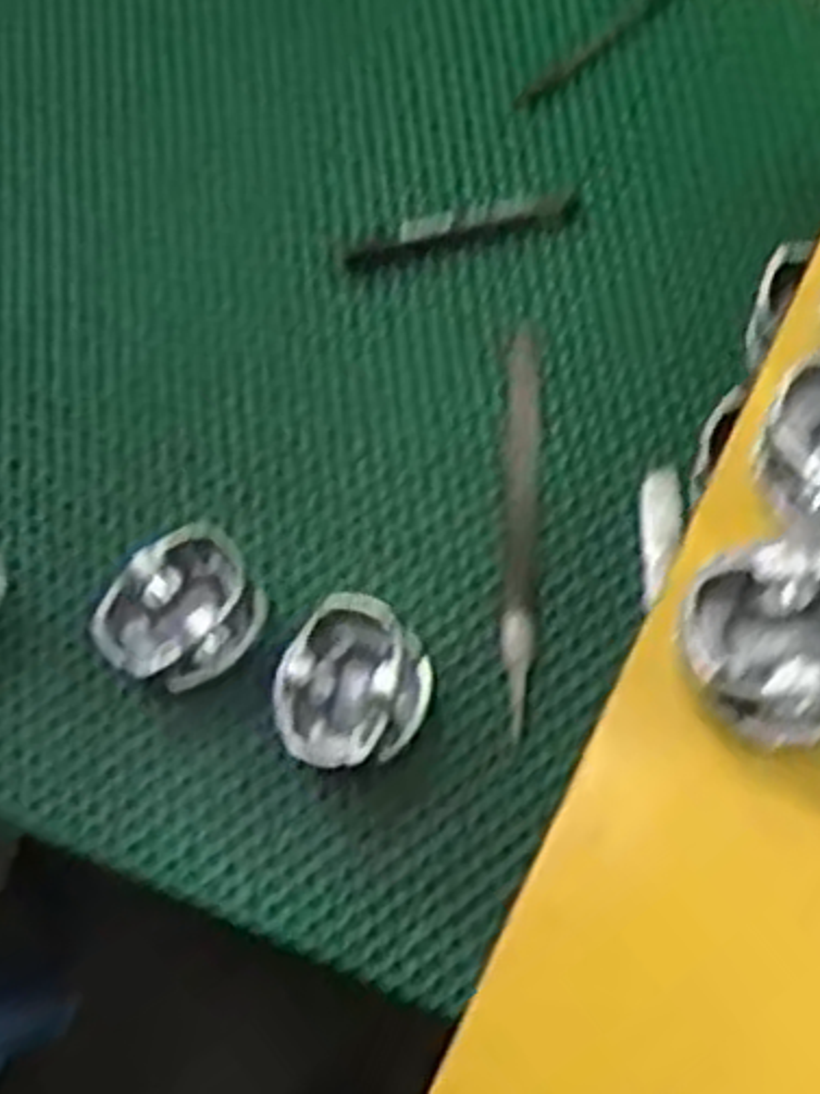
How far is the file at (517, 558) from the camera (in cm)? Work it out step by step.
Edges: (522, 326), (517, 740)
Real size across the line of sight ≈ 23.3 cm
Size in pixels = √((522 − 517)² + (740 − 326)²) = 414 px
Focal length ≈ 1320 px
Depth = focal length × real size ÷ size in pixels = 1320 × 23.3 ÷ 414 = 74.3 cm
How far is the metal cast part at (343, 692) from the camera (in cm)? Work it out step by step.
Edges: (352, 592), (352, 769)
Real size across the line of sight ≈ 9.3 cm
Size in pixels = 769 − 592 = 177 px
Depth = focal length × real size ÷ size in pixels = 1320 × 9.3 ÷ 177 = 69.4 cm
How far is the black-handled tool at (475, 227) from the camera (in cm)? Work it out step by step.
Edges: (342, 257), (579, 199)
Real size across the line of sight ≈ 14.8 cm
Size in pixels = √((579 − 342)² + (257 − 199)²) = 244 px
Depth = focal length × real size ÷ size in pixels = 1320 × 14.8 ÷ 244 = 80.1 cm
